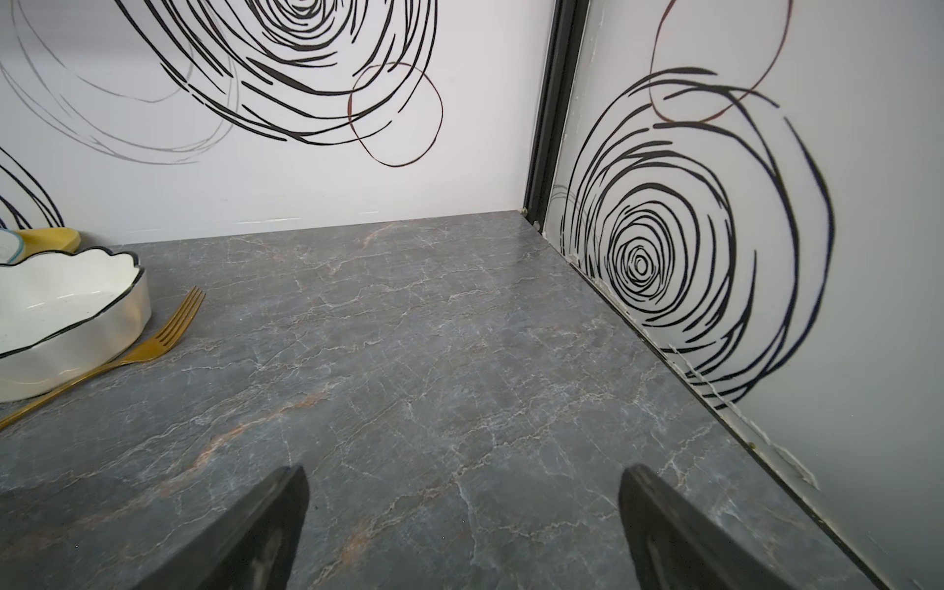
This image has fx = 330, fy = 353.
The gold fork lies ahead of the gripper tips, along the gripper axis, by 157 millimeters.
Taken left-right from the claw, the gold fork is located 252 millimeters left.
